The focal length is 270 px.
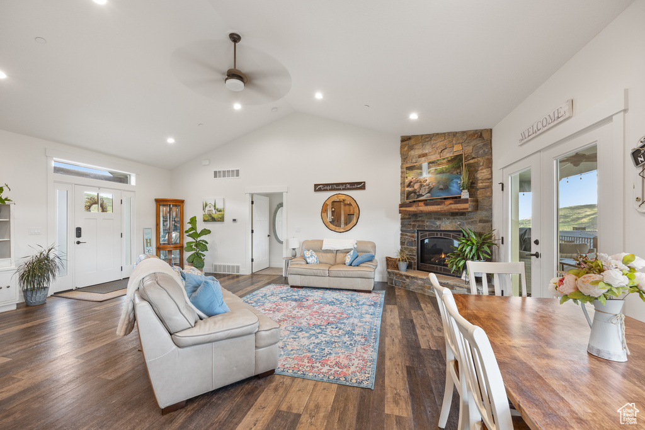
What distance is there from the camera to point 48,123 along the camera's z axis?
4.16 meters

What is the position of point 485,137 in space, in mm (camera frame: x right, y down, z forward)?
(2687, -1278, 4500)

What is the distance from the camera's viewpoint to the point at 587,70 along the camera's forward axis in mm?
2279

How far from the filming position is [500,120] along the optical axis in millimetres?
4121

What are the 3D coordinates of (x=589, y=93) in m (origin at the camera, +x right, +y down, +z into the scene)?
(2.21, -1.00, 2.25)

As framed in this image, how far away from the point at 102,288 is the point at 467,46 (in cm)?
667

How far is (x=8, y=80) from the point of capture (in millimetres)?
3293

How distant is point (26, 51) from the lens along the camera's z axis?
2990 mm

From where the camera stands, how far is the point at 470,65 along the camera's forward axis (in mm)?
2943

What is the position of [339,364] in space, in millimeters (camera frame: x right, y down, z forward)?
(147, 1315, 2402)

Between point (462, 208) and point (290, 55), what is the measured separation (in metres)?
3.40

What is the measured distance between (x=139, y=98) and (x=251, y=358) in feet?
13.7

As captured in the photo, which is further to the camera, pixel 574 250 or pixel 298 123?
pixel 298 123

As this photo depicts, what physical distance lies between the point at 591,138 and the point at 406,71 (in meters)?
1.93

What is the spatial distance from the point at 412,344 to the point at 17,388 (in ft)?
10.8

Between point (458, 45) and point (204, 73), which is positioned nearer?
point (458, 45)

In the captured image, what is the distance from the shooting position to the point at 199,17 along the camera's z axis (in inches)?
125

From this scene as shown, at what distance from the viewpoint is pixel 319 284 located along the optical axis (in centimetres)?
507

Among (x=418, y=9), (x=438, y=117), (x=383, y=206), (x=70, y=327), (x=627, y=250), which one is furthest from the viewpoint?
(x=383, y=206)

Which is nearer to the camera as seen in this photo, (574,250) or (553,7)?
(553,7)

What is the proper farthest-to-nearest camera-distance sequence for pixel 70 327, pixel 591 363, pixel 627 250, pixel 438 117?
pixel 438 117, pixel 70 327, pixel 627 250, pixel 591 363

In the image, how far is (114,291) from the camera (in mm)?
4848

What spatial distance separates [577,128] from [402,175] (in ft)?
10.8
